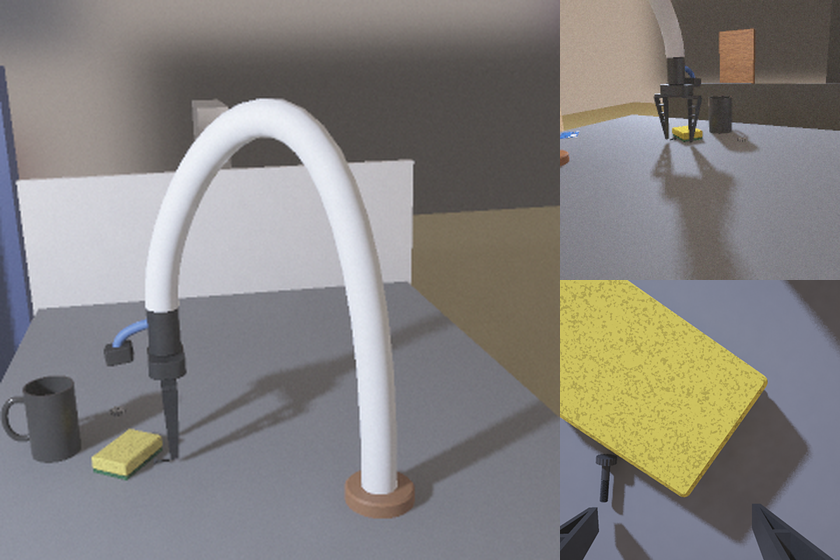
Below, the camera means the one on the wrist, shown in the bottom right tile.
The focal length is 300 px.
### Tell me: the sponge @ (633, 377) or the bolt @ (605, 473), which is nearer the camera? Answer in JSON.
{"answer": "sponge"}

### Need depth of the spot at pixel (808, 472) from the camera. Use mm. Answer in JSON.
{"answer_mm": 148}

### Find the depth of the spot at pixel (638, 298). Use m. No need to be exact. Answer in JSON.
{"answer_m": 0.11}

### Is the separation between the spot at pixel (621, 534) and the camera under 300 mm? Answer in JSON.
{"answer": true}

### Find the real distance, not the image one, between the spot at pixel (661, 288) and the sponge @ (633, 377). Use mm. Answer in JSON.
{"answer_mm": 48}

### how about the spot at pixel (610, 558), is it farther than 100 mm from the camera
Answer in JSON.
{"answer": true}

